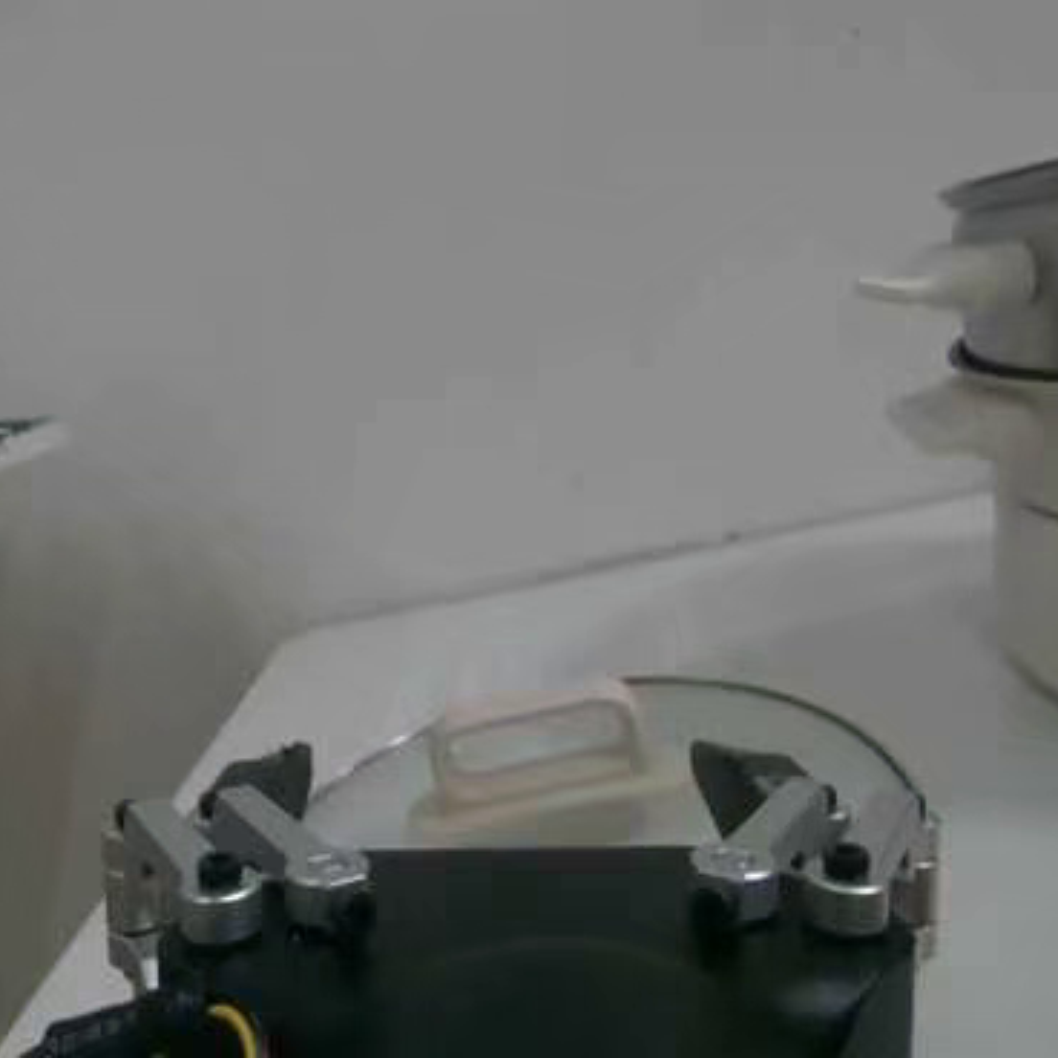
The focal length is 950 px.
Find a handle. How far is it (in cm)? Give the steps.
Position in the image: (967, 277)
Endpoints: (857, 284), (1035, 275)
Size in pixels = sqrt((1035 - 857)**2 + (284 - 275)**2) = 178 px
Real size ~ 6.6 cm
Depth = focal length * real size / size in pixels = 950 * 6.6 / 178 = 35.2 cm
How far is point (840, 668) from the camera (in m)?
0.486
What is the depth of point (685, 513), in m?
0.718
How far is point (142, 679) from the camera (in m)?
0.811
